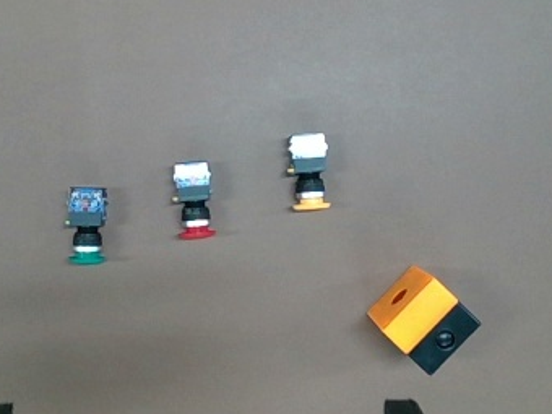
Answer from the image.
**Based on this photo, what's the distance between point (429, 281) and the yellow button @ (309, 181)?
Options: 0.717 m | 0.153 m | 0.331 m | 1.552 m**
0.153 m

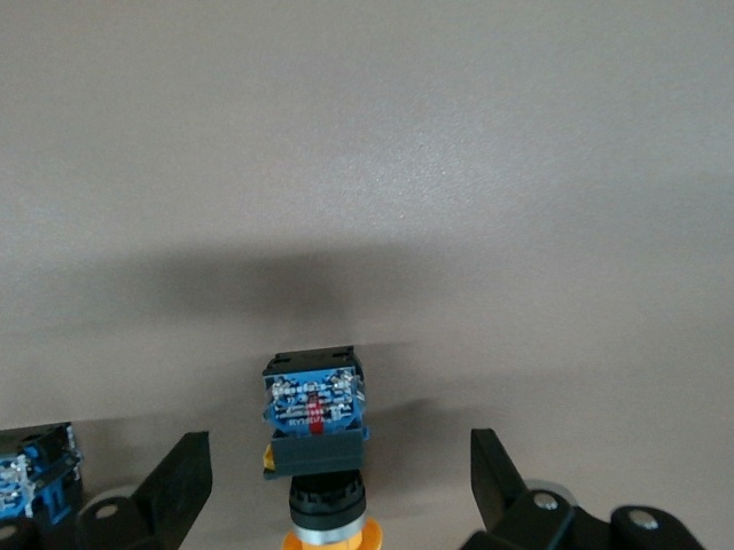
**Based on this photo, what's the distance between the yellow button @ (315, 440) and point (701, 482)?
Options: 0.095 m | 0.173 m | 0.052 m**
0.173 m

